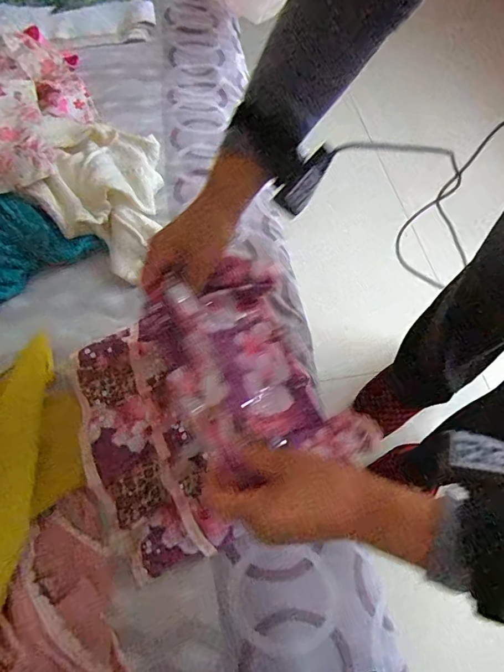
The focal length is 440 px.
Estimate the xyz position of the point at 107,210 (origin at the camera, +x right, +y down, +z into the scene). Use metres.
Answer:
(-0.186, -0.163, 0.568)

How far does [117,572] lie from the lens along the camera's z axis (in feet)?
1.355

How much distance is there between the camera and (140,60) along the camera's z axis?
2.709ft

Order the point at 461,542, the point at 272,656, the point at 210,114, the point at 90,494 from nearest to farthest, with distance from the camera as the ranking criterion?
the point at 461,542, the point at 272,656, the point at 90,494, the point at 210,114

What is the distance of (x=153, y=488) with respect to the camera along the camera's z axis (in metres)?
0.431

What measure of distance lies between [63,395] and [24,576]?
187 millimetres

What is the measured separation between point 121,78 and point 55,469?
70.2cm

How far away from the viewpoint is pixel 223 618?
15.85 inches

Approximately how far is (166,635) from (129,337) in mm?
299

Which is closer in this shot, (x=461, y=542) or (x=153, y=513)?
(x=461, y=542)

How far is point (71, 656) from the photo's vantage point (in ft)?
1.200

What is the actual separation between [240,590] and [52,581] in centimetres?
16.9

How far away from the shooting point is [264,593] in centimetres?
40.9

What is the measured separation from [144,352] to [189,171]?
334mm

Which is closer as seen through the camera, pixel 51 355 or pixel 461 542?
pixel 461 542

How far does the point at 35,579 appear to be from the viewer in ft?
1.277

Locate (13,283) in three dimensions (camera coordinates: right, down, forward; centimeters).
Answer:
(-30.3, -6.6, 55.9)

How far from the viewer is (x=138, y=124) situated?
29.03 inches

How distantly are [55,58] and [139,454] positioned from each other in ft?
1.994

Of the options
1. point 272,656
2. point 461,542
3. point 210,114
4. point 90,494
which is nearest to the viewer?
point 461,542

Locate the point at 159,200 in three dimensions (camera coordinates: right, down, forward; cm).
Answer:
(-13.5, -19.8, 64.2)

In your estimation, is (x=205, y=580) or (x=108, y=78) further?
(x=108, y=78)

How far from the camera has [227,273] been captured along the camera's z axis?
439 millimetres
